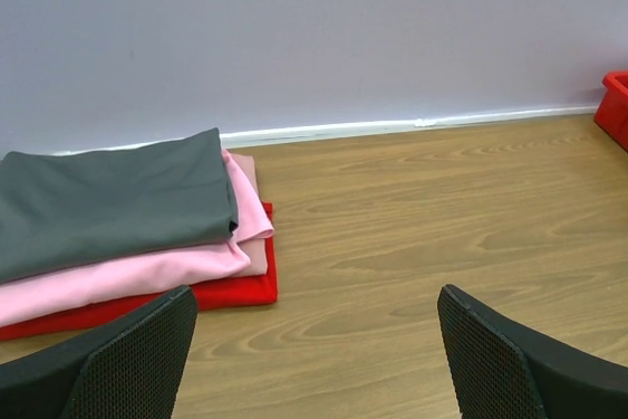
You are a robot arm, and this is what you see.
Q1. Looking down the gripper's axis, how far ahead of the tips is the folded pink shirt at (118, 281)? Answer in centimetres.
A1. 14.6

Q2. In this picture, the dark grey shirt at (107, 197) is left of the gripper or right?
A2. left

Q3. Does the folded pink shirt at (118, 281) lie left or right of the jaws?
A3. left

